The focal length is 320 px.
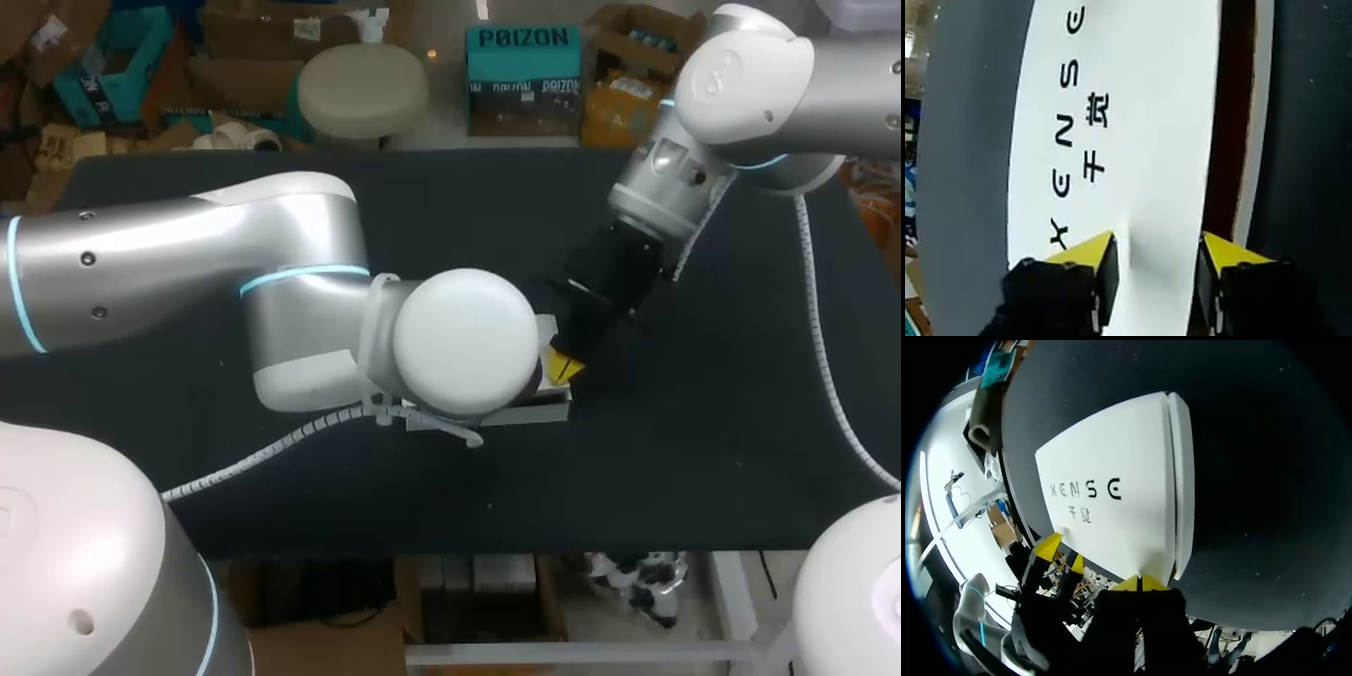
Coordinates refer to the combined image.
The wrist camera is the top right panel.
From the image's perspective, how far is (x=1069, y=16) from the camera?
0.141 m

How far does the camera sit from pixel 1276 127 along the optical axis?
13.0 cm

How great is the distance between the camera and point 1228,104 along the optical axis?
4.43 inches

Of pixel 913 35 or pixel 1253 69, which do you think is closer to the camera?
pixel 1253 69

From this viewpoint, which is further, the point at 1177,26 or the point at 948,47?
the point at 948,47

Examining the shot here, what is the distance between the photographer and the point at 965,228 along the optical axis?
34.0 cm

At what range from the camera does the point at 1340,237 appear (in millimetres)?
114

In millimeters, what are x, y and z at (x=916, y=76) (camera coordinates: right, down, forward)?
(-2573, -965, 3124)

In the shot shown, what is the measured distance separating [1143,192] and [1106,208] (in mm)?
21

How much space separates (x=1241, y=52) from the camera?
10.7cm

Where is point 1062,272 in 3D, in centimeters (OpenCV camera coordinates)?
(-1.8, 2.9, 8.3)

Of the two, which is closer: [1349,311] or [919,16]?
[1349,311]

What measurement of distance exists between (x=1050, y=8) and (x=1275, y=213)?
155mm

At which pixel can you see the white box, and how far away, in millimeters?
(1127, 96), 115 millimeters

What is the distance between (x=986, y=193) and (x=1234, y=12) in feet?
0.903

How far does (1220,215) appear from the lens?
11.9 centimetres

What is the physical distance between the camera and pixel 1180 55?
3.90 inches

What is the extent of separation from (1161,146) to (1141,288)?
0.189 feet
